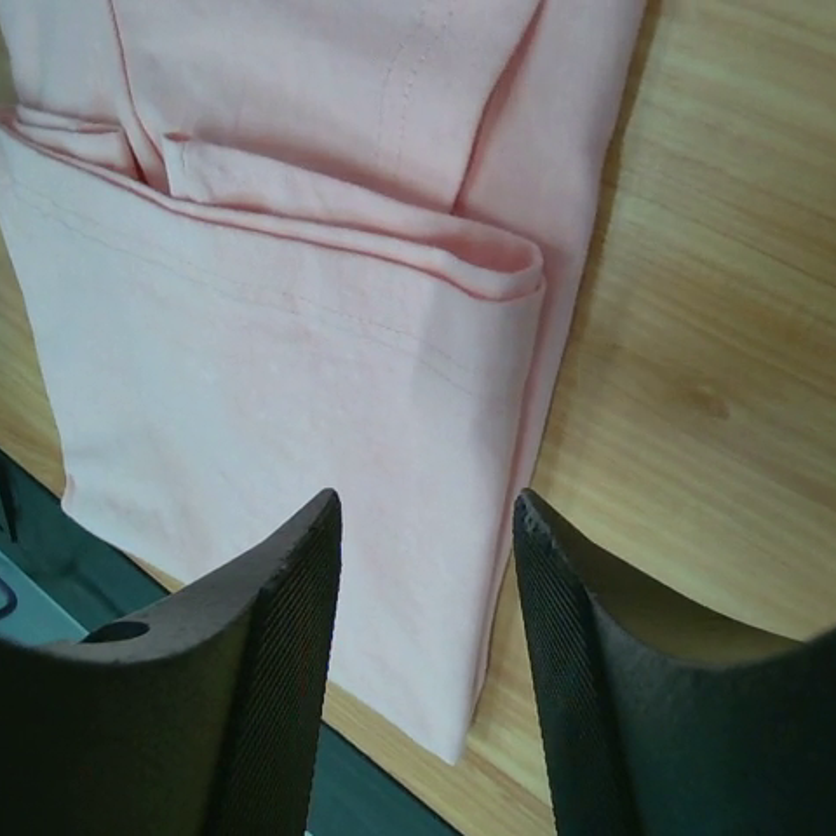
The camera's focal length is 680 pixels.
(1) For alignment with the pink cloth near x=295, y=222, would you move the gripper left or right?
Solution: Left
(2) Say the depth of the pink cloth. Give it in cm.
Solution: ~17.5 centimeters
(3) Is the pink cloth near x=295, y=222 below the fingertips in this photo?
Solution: No
